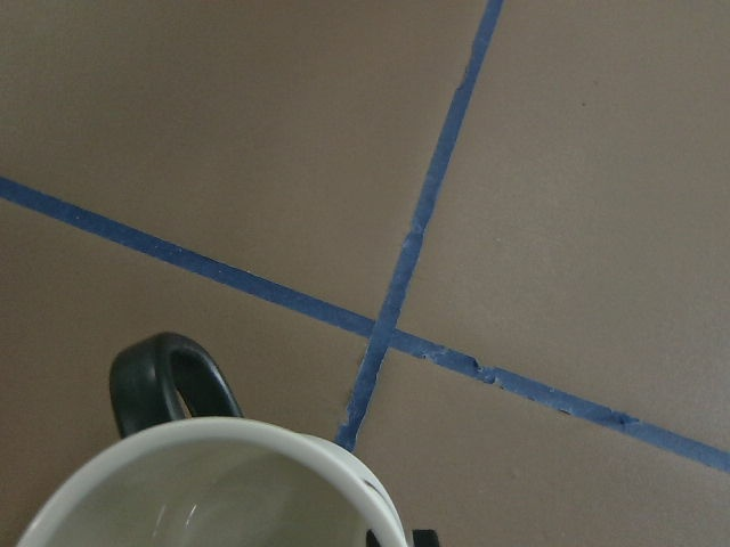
<question>How far does the camera sit from the point at (376, 94)? Answer in cm. Answer in JSON.</question>
<answer>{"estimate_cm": 30.5}</answer>
<question>How distant is the point at (430, 84) from the point at (169, 229)? Answer in cm. Answer in JSON.</question>
<answer>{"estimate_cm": 17.0}</answer>
<question>how about the point at (430, 84), is it farther than 70 cm from the camera
Answer in JSON.</question>
<answer>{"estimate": false}</answer>
<question>What's the distance from my viewpoint to the point at (427, 513)? Answer in cm. Answer in JSON.</question>
<answer>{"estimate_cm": 23.5}</answer>
